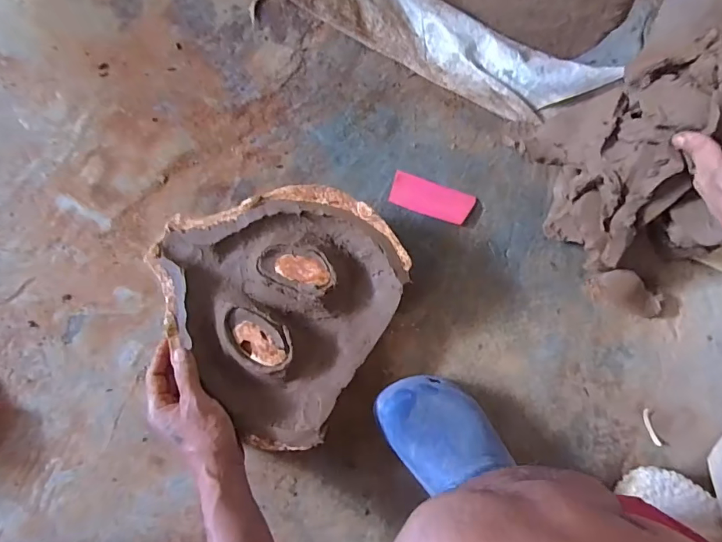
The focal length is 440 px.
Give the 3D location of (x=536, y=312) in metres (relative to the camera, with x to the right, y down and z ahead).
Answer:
(0.229, 0.054, 0.580)

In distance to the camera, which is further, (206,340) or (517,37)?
(517,37)

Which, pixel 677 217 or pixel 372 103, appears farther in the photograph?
pixel 372 103

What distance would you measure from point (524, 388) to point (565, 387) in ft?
0.174

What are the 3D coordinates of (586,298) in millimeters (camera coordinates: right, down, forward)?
(298, 37, 588)

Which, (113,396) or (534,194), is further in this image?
(534,194)

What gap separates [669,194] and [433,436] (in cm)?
37.3

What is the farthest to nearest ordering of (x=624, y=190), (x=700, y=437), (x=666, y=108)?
(x=700, y=437) → (x=624, y=190) → (x=666, y=108)

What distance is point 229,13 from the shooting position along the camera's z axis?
59.4 centimetres

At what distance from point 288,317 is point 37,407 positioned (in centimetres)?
30.5

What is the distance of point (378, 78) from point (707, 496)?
0.656 m

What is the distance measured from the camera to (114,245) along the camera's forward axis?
1.758ft

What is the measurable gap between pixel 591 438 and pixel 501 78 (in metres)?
0.486

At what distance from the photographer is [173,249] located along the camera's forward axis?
1.640ft

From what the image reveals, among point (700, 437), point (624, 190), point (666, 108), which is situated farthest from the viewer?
point (700, 437)

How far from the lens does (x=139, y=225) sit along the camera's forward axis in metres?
0.542

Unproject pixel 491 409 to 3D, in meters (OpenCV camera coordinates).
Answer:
(0.165, 0.176, 0.564)

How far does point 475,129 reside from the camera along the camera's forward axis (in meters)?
0.605

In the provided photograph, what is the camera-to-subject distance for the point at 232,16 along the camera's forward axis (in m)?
0.594

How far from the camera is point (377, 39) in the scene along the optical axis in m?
0.605

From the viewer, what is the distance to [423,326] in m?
0.564

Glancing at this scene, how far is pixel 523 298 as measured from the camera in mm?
581

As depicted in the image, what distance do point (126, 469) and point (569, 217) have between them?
61.5 cm
